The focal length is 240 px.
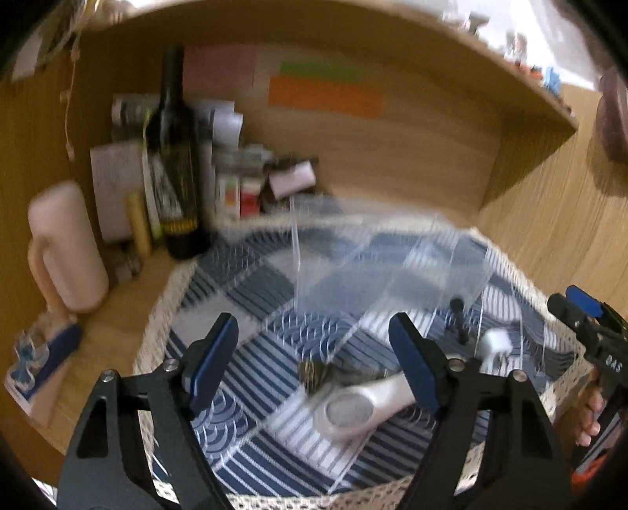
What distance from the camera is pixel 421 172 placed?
454mm

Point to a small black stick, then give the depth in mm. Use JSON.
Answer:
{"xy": [457, 316], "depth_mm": 252}

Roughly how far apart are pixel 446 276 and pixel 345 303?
121mm

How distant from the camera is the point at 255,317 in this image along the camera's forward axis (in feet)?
0.804

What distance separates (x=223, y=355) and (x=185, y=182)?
245mm

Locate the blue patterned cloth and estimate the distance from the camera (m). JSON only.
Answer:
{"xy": [243, 283], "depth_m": 0.285}

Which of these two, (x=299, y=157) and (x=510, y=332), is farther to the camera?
(x=299, y=157)

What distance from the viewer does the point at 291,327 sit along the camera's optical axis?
242 mm

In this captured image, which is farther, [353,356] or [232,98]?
[232,98]

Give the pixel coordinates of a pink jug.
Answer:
(63, 251)

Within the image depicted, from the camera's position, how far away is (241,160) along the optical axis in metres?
0.315

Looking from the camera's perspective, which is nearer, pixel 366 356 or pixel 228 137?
pixel 366 356

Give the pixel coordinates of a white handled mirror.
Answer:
(353, 408)

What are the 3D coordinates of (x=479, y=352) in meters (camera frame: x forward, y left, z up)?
(0.224, -0.202, -0.120)

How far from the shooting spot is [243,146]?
0.365 meters

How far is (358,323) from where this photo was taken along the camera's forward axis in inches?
10.11

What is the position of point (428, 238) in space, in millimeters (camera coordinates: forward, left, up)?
(403, -209, 29)

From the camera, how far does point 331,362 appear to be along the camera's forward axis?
0.213 m

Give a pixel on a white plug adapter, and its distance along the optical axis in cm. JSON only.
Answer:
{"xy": [495, 342], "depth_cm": 19.9}

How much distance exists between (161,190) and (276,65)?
0.288 m

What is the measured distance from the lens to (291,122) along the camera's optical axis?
0.388 m

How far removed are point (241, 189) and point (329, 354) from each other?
261 millimetres

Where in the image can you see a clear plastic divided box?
(377, 259)
